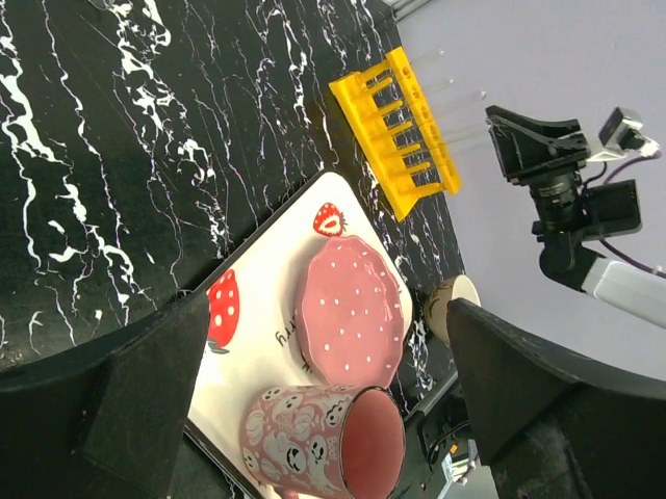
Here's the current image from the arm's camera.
Tell me which way, left or right, the TCP should go for the pink plate at pixel column 350, row 322. -> right
What depth does the camera see the pink plate at pixel column 350, row 322 at in millimeters? -> roughly 491 mm
what's the forward distance to the strawberry tray at pixel column 253, row 353 from the fingertips along the gripper's pointing direction
[millimeters] -> roughly 94 mm
left/right distance from the fingertips to the strawberry tray at pixel column 253, row 353
[millimeters] -> 76 mm left
